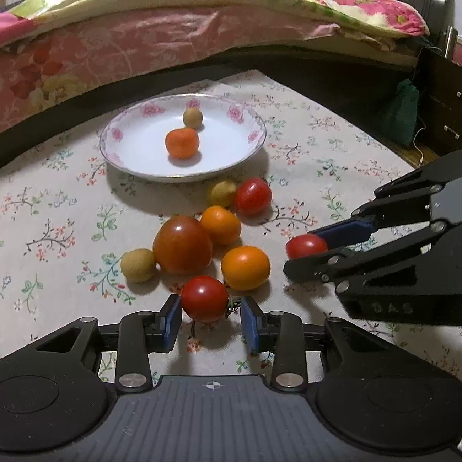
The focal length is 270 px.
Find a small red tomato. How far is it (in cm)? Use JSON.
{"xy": [205, 298], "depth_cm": 13.9}
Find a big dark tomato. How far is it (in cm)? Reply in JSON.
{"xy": [182, 245], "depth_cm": 16.8}
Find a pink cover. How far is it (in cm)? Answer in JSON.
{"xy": [71, 64], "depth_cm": 26.0}
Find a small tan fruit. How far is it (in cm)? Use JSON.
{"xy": [192, 118], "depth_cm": 29.3}
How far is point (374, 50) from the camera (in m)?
0.530
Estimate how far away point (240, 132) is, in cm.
28.8
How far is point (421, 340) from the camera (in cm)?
15.4
